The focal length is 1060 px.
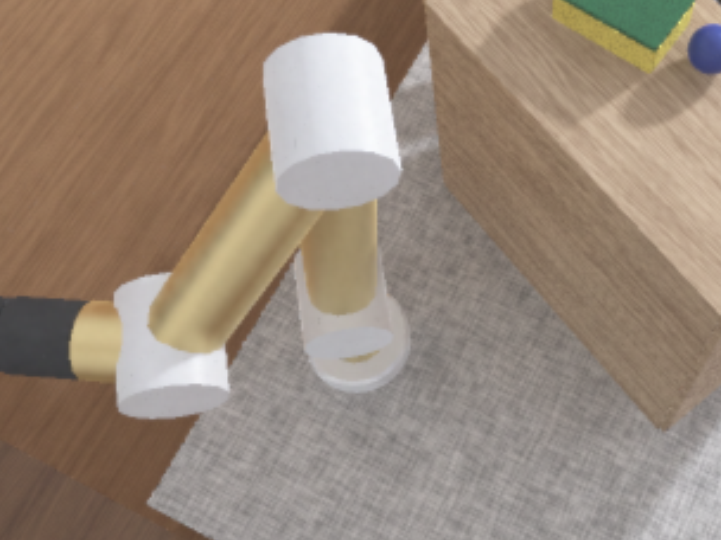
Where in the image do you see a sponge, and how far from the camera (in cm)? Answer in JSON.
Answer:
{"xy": [622, 5], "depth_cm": 85.3}

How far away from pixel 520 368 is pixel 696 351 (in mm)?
311

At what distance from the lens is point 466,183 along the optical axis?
3.863ft

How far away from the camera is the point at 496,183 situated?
1.08 m

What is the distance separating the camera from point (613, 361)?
1111mm

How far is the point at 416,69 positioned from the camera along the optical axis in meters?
1.33

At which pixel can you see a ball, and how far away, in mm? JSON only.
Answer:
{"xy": [712, 48], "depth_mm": 829}

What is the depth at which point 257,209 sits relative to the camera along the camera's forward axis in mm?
773

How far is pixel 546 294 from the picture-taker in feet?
3.85

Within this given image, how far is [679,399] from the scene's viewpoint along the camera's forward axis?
100.9 cm

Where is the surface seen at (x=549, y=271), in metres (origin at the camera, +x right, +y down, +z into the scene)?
(0.199, 0.002, 1.109)

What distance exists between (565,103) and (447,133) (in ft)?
0.86

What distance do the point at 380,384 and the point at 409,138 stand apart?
312 mm

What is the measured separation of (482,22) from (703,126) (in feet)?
0.70

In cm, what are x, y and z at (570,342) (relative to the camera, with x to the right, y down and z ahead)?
(23.3, 8.1, 117.3)

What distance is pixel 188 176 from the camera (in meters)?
1.50
